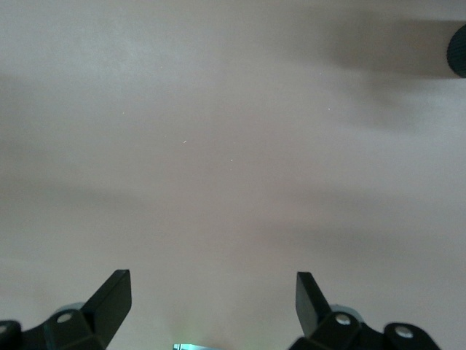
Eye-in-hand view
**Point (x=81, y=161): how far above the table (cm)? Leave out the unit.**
0.0

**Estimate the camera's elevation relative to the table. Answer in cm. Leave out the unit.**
55.0

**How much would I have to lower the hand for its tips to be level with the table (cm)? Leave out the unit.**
40.3

